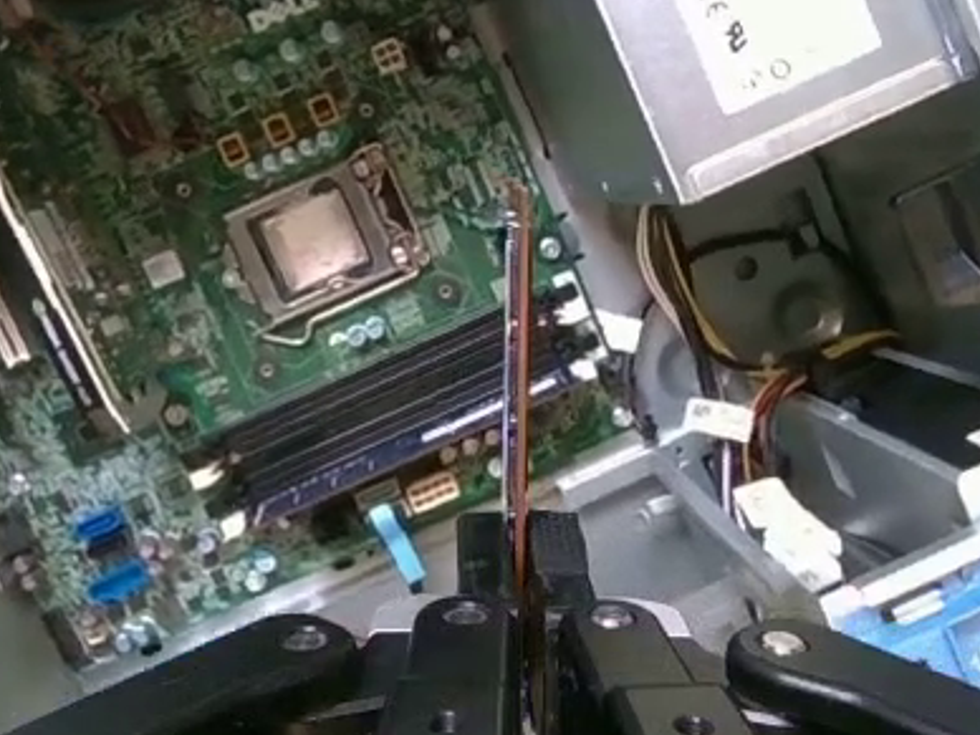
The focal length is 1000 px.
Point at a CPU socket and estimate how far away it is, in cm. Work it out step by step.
Position in the image: (327, 241)
Edges: (246, 276), (405, 204)
Size in the image = sqrt((405 - 246)^2 + (276 - 204)^2) = 175 px
Physical size: about 6.6 cm
Depth = focal length * physical size / size in the image = 1000 * 6.6 / 175 = 37.7 cm
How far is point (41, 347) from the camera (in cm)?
37.7
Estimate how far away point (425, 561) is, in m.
0.410
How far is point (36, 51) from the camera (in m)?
0.371
